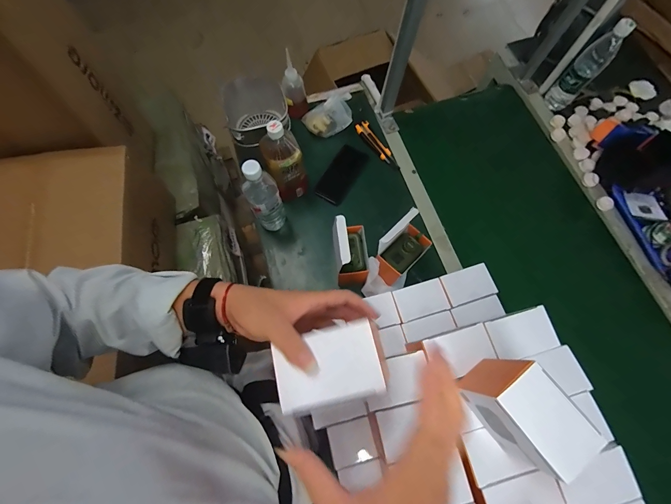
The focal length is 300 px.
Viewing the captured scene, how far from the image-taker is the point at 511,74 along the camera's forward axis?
932 millimetres

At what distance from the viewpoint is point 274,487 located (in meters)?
0.36

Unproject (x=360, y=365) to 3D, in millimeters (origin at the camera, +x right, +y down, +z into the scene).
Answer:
(22, 102, 274)

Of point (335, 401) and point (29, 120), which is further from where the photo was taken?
point (29, 120)

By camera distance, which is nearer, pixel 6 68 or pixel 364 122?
pixel 6 68

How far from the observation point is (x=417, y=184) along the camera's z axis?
791 millimetres

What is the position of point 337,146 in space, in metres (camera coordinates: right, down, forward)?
(0.005, -0.289, 0.832)

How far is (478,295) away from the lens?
586 mm

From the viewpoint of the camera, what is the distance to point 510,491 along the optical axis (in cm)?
42.0

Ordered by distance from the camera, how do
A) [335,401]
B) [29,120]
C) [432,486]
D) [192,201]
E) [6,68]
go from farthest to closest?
[192,201] → [29,120] → [6,68] → [335,401] → [432,486]

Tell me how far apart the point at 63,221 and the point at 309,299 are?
64.5 centimetres

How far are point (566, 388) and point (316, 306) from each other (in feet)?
1.28

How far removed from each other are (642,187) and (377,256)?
0.68 m

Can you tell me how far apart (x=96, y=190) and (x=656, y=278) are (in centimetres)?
127.9

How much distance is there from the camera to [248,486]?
313 mm

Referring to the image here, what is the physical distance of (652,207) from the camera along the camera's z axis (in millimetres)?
732

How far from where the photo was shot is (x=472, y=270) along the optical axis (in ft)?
1.98

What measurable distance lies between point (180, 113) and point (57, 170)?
657mm

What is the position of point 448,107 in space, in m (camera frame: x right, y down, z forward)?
(0.360, -0.461, 0.966)

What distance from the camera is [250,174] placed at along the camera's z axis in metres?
0.53

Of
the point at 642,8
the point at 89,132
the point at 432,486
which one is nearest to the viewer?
the point at 432,486

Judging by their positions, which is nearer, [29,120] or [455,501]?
[455,501]

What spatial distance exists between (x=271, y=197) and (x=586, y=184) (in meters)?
0.82
